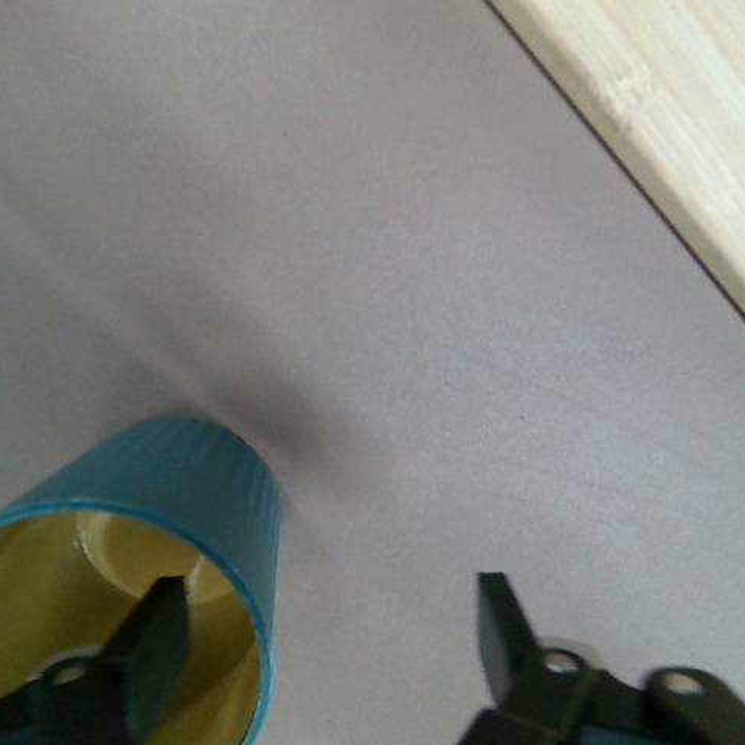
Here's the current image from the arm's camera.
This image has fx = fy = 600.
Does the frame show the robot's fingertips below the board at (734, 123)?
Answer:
Yes.
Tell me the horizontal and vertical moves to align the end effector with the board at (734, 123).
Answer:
Right by 13.3 centimeters / up by 13.9 centimeters.
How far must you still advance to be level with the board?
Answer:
5.1 centimeters.
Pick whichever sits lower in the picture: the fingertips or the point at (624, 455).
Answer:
The fingertips.
